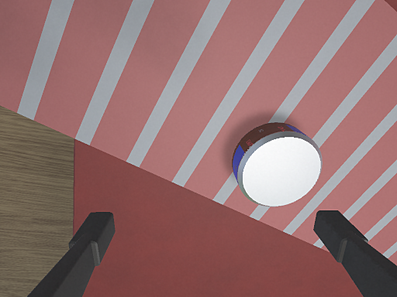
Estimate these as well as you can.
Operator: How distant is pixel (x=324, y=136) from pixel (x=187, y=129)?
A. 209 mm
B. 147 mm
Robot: B. 147 mm
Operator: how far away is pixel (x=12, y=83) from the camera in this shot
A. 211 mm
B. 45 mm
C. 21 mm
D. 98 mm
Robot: A. 211 mm
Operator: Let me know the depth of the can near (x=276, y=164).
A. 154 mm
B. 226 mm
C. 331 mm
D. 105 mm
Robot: B. 226 mm
